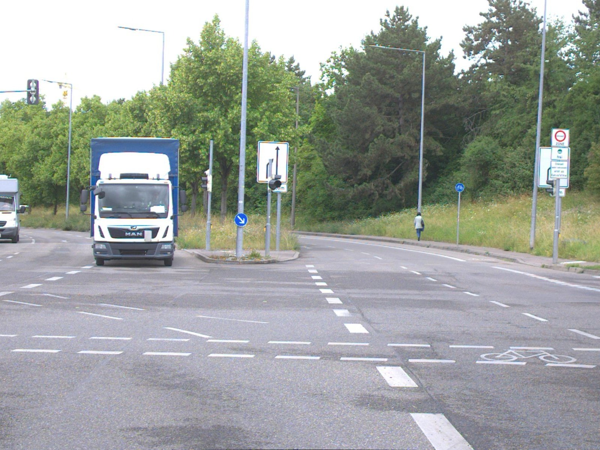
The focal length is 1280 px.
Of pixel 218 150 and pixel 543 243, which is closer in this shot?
pixel 543 243

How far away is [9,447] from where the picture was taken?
26.8 ft

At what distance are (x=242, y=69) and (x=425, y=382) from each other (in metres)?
48.3

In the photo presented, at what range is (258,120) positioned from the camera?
59.6m

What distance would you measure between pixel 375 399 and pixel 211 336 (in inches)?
219

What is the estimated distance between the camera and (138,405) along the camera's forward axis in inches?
386

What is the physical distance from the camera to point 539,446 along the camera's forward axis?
8373mm

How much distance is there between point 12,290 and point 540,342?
12.6 m

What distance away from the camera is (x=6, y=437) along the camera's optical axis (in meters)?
8.43

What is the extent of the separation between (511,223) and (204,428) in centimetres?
6111

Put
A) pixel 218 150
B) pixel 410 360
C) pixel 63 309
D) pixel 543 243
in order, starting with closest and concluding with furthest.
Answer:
pixel 410 360, pixel 63 309, pixel 543 243, pixel 218 150

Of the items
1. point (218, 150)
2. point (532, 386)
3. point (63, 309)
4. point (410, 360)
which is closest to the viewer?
point (532, 386)

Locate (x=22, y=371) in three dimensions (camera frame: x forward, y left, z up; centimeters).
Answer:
(1197, 258, -135)

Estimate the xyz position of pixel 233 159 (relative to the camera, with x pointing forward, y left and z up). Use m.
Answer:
(61.06, 3.14, 3.06)

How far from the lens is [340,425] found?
9.28m

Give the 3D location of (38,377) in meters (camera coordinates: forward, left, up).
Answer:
(11.41, 2.32, -1.34)

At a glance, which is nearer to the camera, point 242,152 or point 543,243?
point 543,243

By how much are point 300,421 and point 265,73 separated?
51532 mm

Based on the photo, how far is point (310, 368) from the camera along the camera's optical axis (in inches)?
490

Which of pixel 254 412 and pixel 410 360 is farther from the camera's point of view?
pixel 410 360

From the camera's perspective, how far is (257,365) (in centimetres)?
1275

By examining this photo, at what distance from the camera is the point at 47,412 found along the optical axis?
941cm

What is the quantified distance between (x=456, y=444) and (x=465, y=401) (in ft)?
6.84
